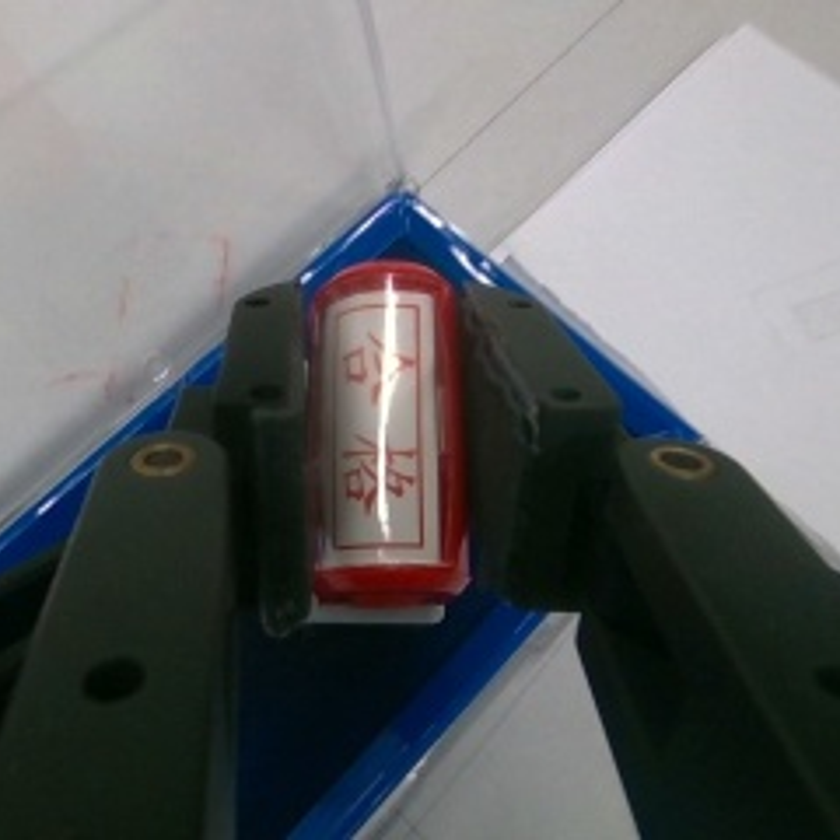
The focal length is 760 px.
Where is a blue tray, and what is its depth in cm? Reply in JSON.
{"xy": [358, 691], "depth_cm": 13.5}
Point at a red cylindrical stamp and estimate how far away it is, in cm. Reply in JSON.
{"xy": [383, 320], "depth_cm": 10.7}
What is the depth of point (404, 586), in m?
0.10
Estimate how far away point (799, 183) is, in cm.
18.6
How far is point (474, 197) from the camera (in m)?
0.18
